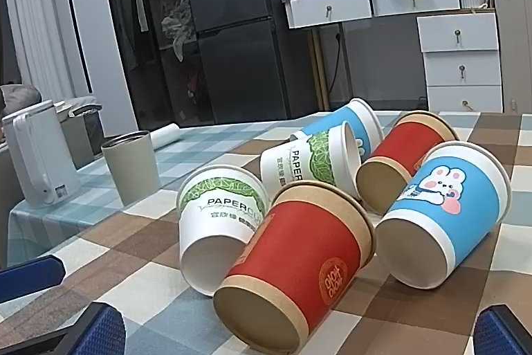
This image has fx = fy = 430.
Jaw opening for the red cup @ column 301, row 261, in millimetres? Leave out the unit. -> 63
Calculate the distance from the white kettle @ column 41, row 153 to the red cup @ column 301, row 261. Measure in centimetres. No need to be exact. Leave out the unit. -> 86
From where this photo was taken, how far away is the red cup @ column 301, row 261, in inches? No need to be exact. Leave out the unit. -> 9
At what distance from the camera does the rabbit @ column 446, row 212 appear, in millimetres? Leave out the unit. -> 244
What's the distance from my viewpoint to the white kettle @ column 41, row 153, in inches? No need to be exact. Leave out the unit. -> 33
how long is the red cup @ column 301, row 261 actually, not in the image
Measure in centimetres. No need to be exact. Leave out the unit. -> 11
